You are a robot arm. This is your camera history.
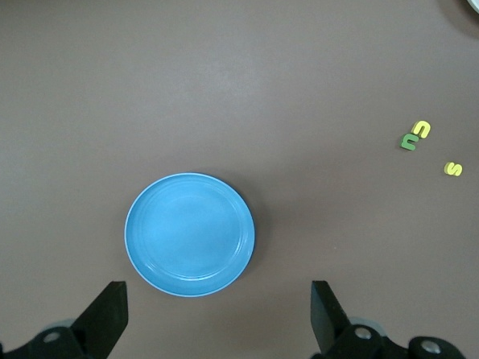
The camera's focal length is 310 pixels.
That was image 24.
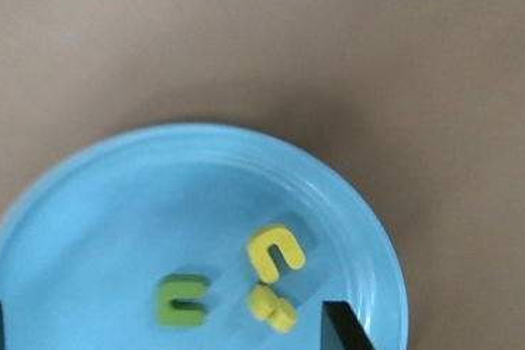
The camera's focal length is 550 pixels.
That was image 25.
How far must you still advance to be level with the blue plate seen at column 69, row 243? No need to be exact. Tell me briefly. Around 0.09 m forward.
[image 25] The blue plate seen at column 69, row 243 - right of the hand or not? no
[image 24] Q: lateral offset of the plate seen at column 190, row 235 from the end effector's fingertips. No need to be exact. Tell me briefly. Estimate: 0.07 m left.
